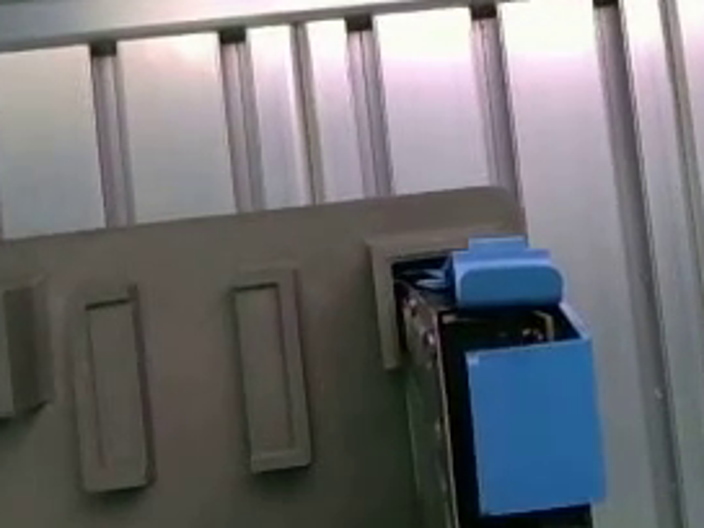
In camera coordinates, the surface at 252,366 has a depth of 30.7 centimeters.
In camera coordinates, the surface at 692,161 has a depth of 31.9 centimeters.
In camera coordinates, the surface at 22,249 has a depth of 31.7 centimeters.
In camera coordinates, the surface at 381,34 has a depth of 31.9 centimeters.
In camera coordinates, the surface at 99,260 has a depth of 31.5 centimeters.
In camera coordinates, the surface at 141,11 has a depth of 32.1 centimeters.
